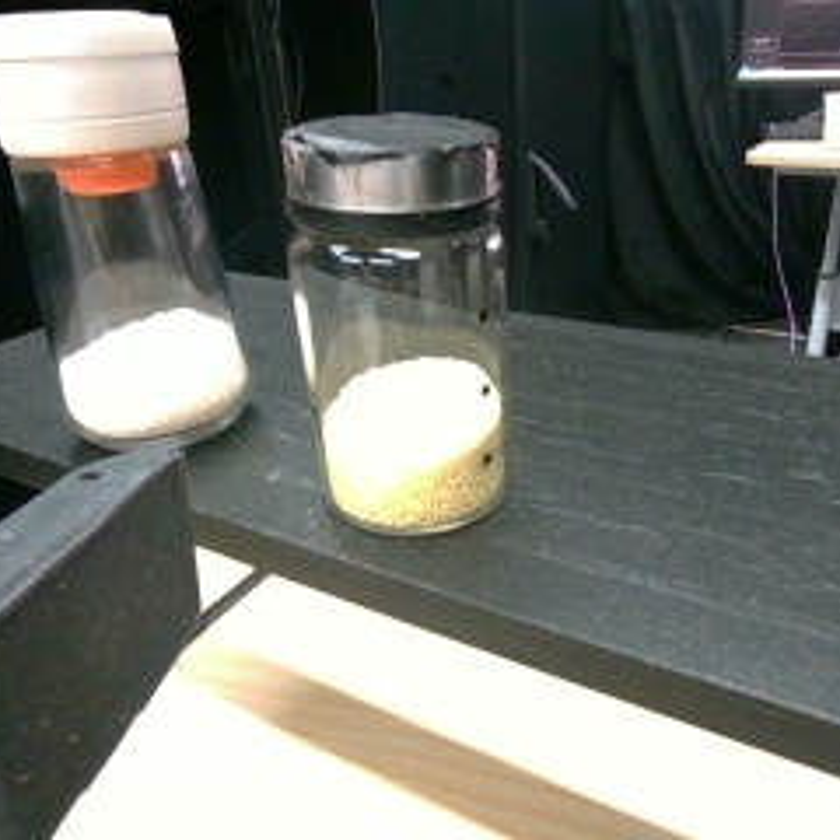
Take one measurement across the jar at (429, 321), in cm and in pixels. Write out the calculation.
Real size ≈ 5.5 cm
Edges: (300, 330), (506, 317)
Size in the image = √((506 − 300)² + (330 − 317)²) = 206 px
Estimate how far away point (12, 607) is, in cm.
5.9
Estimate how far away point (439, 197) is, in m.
0.176
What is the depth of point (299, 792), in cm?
39.0
